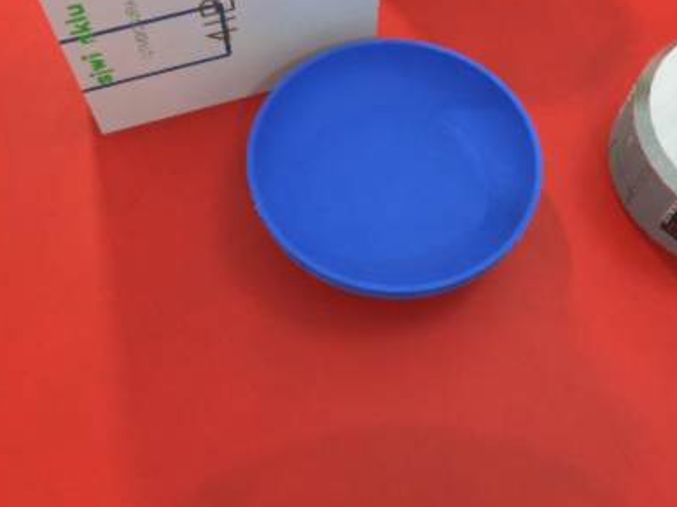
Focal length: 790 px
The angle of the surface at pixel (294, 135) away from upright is 53 degrees.
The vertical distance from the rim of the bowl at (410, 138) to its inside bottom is 1.9 centimeters.
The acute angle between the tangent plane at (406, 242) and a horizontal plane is 0 degrees.
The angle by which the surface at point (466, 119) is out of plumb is 55 degrees.
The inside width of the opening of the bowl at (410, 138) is 9.3 centimeters.
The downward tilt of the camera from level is 65 degrees.
